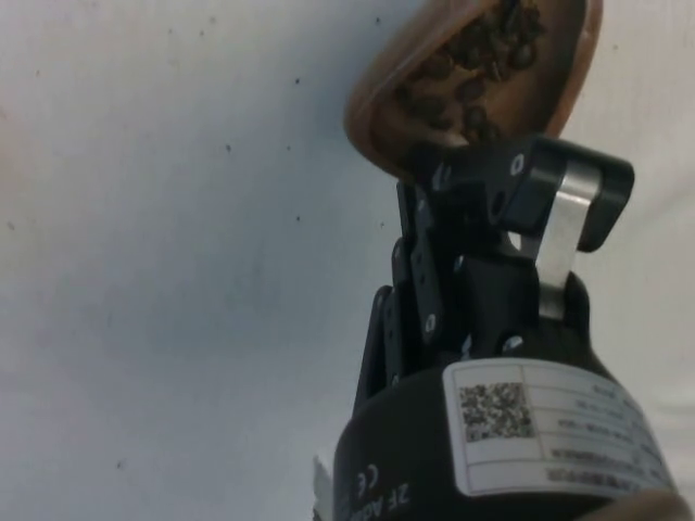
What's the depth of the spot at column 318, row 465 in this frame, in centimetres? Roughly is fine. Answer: About 55 centimetres
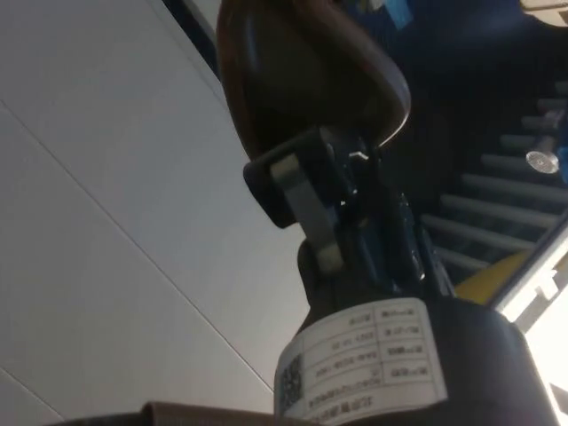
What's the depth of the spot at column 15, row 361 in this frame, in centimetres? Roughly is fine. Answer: About 126 centimetres
